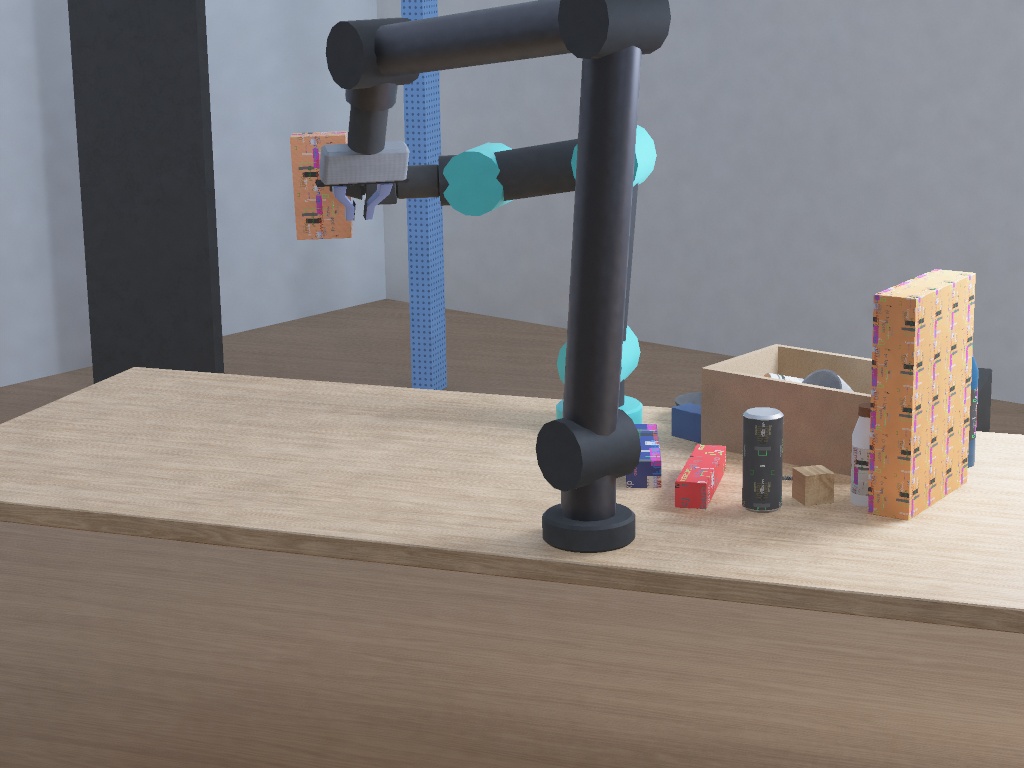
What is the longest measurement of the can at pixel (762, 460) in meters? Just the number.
0.14

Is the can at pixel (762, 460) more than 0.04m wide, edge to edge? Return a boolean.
True

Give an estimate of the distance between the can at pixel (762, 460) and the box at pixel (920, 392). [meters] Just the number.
0.22

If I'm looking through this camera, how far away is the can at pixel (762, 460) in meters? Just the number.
2.64

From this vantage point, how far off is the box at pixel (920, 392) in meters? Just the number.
2.60

